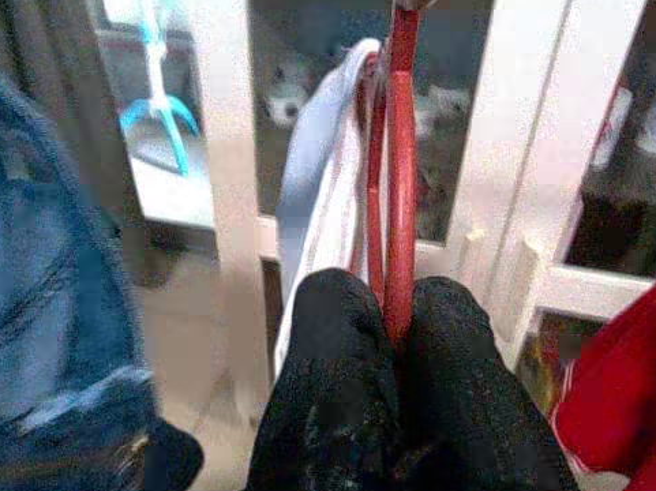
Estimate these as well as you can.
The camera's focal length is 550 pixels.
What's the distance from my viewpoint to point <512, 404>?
6.4 cm
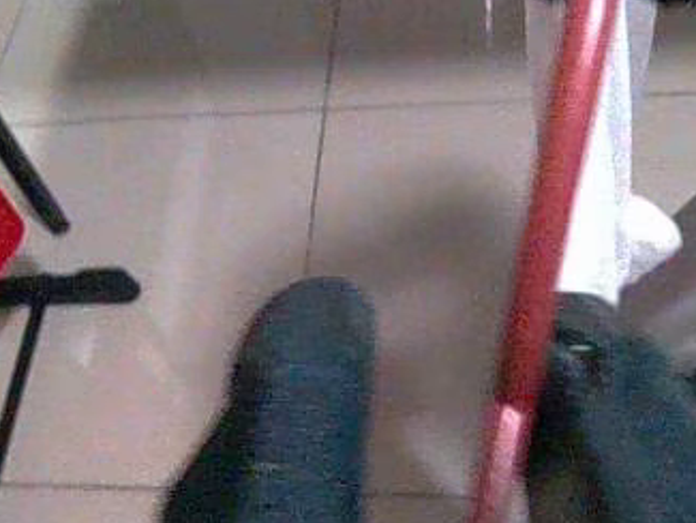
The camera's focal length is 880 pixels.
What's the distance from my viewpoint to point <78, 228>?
116.1 cm
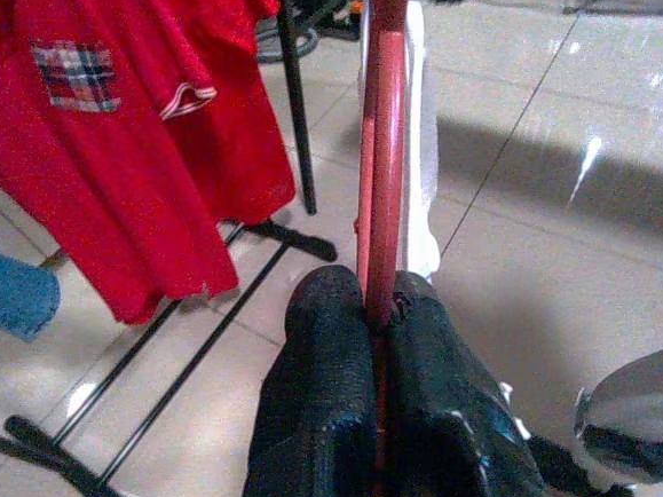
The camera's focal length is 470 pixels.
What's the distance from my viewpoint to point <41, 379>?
97.7 cm
